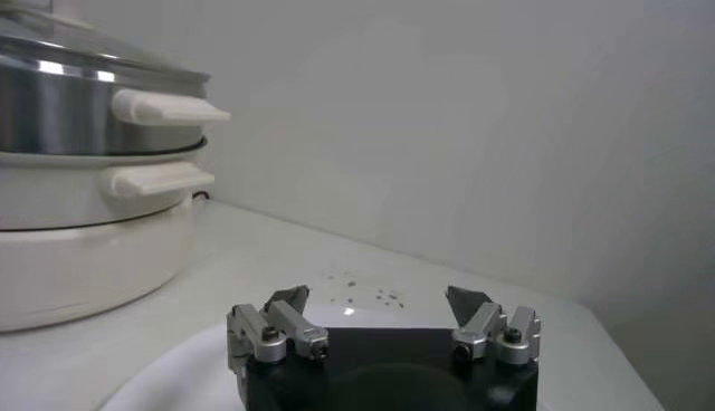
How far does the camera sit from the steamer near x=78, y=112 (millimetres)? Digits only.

257

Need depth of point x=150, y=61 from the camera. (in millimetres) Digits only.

292

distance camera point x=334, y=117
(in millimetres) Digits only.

592

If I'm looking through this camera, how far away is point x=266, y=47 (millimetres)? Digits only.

597

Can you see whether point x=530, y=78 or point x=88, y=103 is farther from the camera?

point x=530, y=78

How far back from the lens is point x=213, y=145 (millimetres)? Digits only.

658

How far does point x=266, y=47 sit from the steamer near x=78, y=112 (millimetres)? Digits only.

394

